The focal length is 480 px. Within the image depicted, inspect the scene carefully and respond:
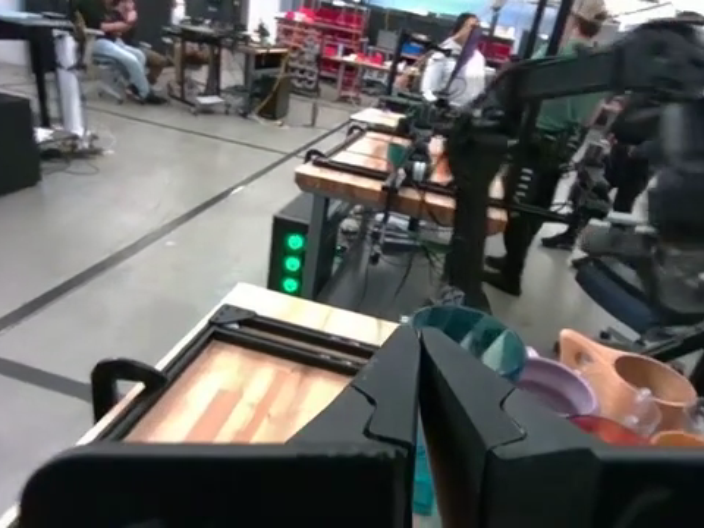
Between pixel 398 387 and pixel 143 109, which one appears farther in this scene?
pixel 143 109

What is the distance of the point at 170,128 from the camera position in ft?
16.813

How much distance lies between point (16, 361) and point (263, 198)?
2.169 meters

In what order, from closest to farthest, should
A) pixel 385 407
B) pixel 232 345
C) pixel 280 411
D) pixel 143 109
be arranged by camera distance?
pixel 385 407 → pixel 280 411 → pixel 232 345 → pixel 143 109

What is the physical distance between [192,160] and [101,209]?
4.313ft

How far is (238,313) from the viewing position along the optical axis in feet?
2.729

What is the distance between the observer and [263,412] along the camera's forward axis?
0.660m

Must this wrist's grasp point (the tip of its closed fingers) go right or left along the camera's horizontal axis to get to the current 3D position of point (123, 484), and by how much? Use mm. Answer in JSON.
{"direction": "left", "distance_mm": 34}

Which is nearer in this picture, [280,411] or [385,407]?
[385,407]

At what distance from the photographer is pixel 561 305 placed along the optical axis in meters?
2.765

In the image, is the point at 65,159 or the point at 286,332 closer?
the point at 286,332

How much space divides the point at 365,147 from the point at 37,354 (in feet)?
5.167

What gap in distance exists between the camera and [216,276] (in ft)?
8.641

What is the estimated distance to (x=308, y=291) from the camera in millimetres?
2200

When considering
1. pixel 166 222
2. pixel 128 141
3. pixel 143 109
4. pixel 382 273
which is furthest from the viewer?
pixel 143 109

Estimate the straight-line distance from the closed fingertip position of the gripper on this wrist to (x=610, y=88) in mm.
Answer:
523

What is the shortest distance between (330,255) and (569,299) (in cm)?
156.5

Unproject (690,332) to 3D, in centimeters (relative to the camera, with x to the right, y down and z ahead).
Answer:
(45.2, 9.1, 60.3)

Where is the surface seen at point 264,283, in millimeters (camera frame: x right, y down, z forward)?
(-473, 108, 2627)

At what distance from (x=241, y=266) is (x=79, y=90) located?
7.588 ft

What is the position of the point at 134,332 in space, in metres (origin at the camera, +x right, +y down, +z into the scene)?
(-0.943, 0.297, 2.112)

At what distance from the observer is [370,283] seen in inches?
99.04

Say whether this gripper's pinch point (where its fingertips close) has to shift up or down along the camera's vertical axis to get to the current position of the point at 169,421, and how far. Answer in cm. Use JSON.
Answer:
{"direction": "down", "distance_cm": 18.4}

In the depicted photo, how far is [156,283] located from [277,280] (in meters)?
0.644

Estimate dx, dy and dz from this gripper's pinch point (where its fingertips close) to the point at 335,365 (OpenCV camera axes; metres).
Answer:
(-0.043, 0.142, 0.650)

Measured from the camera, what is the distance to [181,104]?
19.572 ft

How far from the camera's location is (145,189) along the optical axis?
356.9 cm
